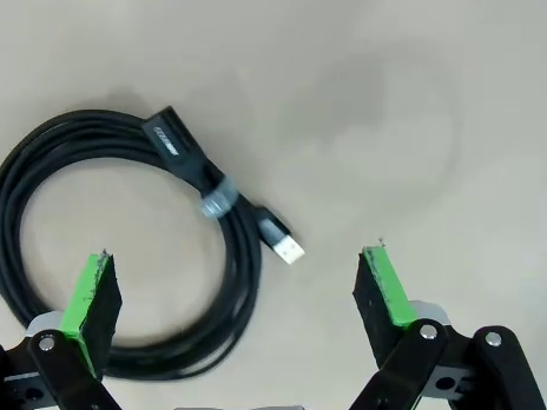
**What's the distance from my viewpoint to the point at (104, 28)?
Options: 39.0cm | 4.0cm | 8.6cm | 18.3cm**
18.3cm

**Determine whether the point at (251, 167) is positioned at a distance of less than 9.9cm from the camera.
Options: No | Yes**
No

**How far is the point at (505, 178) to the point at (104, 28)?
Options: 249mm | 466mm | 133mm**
249mm

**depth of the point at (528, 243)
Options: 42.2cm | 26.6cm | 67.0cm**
26.6cm

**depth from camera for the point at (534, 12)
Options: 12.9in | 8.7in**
8.7in

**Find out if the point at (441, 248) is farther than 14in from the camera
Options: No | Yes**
No

